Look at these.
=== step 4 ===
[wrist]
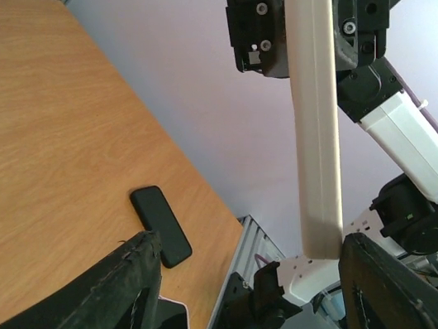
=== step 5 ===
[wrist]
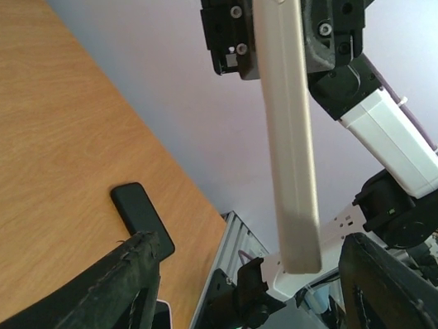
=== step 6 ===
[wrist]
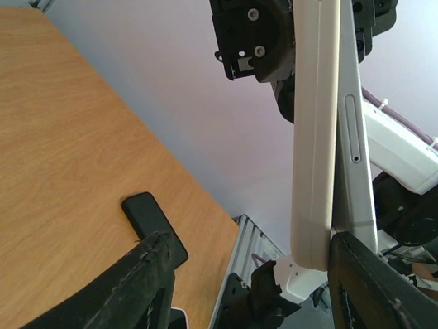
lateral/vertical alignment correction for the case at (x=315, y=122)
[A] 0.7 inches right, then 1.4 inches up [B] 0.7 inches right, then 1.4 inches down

A

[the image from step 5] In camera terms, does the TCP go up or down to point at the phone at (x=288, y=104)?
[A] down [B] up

B

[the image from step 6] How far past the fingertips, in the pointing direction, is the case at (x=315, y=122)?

0.5 inches.

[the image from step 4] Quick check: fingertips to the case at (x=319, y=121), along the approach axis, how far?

0.6 inches.

